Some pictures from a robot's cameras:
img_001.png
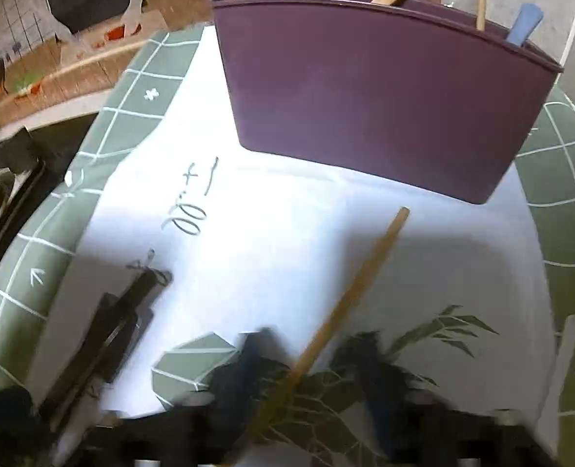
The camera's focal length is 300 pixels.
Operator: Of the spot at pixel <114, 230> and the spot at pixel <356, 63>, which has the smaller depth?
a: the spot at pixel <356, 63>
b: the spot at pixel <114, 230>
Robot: a
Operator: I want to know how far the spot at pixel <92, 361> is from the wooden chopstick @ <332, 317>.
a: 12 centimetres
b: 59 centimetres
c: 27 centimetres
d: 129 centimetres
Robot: a
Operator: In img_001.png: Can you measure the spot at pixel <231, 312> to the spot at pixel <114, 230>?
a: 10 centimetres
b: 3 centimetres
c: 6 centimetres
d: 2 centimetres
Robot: a
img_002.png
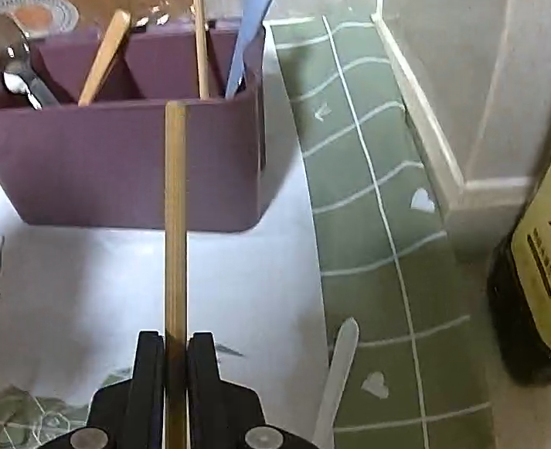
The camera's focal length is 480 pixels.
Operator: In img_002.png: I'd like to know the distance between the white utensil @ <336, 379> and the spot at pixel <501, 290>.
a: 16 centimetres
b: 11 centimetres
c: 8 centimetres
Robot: b
